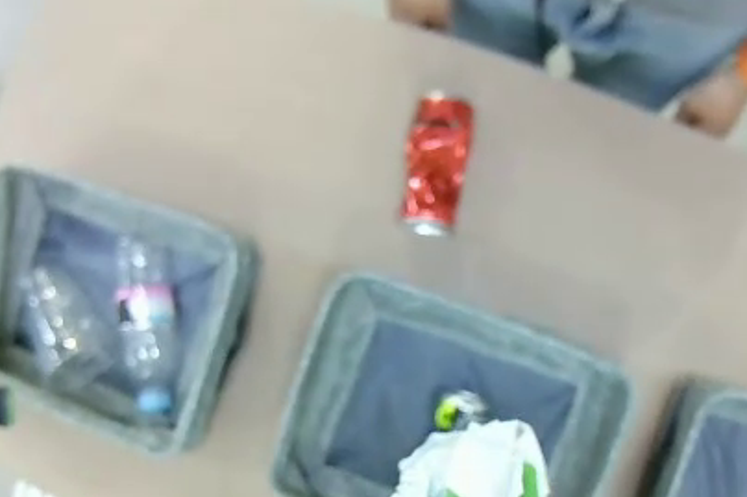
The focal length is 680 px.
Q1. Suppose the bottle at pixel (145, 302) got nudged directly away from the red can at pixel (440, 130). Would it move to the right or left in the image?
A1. left

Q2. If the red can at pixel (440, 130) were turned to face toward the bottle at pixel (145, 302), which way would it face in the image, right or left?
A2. left

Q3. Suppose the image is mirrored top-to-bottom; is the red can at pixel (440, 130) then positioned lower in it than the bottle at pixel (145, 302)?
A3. yes

